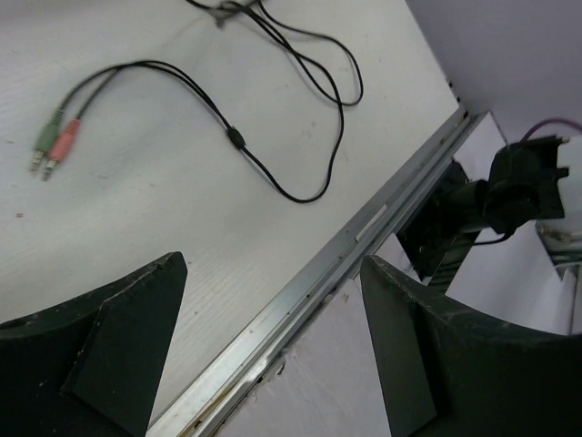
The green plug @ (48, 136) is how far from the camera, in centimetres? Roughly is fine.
23 centimetres
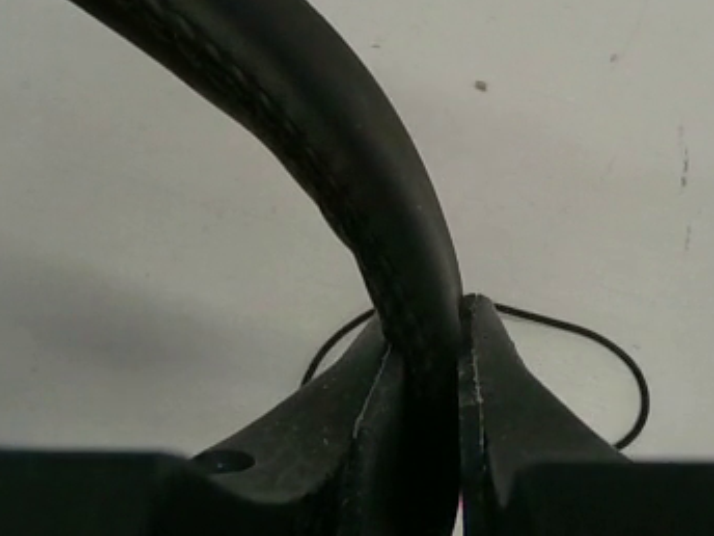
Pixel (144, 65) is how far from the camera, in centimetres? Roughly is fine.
40 centimetres
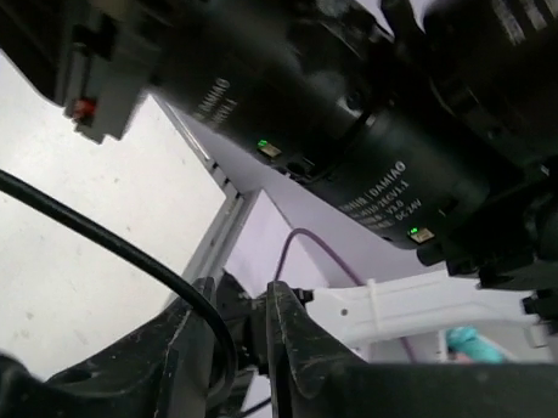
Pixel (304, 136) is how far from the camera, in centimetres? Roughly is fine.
15 centimetres
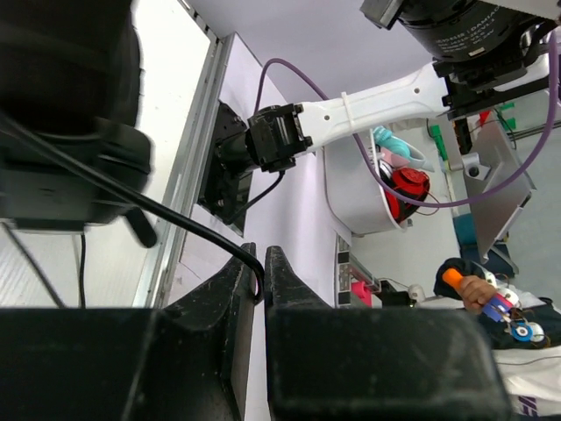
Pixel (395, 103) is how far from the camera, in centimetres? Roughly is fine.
42 centimetres
